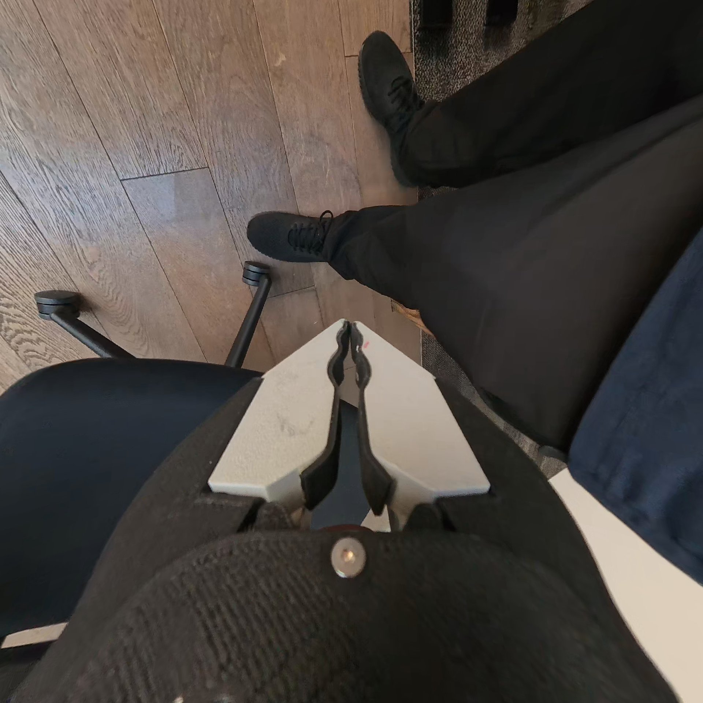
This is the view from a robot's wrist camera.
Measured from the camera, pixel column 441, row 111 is 55 cm away.
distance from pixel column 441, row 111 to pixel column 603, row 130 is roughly 30 cm
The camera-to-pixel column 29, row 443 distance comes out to 29 cm.
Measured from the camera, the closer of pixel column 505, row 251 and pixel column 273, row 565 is pixel column 273, row 565.
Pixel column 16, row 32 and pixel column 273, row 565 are 84 cm apart.
